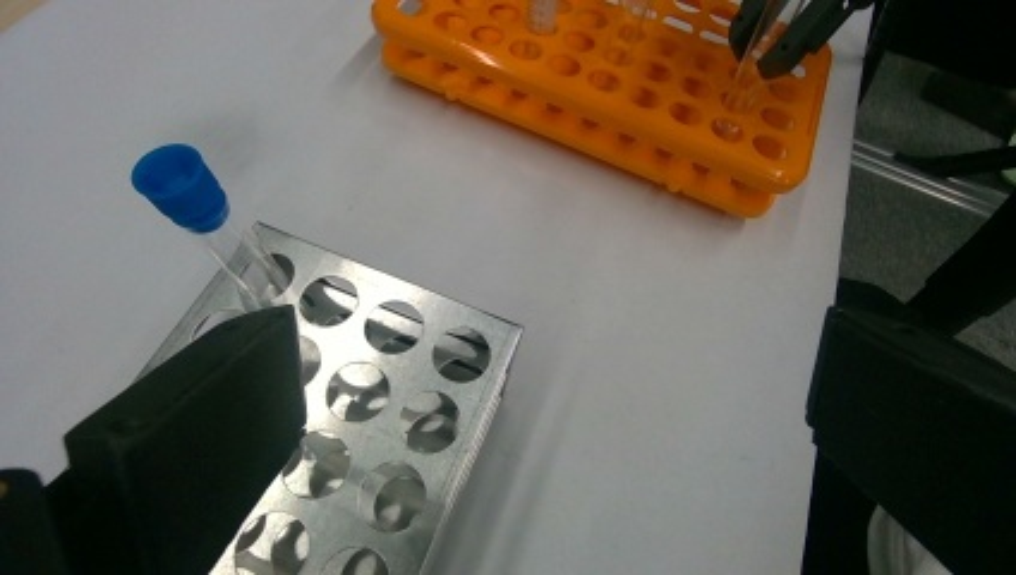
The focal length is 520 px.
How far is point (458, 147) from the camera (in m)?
0.301
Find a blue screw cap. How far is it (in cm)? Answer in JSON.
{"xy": [173, 180], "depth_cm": 12.5}
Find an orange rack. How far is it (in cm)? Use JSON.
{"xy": [619, 97], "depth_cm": 26.4}
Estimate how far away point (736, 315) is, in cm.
26.9
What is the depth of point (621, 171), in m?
0.305
